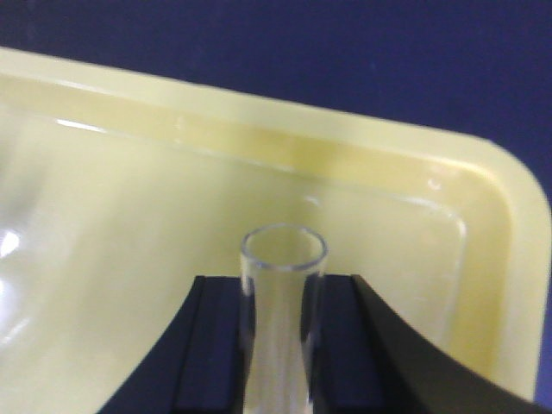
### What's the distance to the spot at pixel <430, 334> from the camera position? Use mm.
187 mm

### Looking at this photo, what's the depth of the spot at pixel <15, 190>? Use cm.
24.2 cm

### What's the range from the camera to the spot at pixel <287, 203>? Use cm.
21.4 cm

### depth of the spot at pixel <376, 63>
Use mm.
226 mm

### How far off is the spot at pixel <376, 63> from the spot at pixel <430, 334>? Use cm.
13.7 cm

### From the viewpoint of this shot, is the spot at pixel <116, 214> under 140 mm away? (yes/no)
No

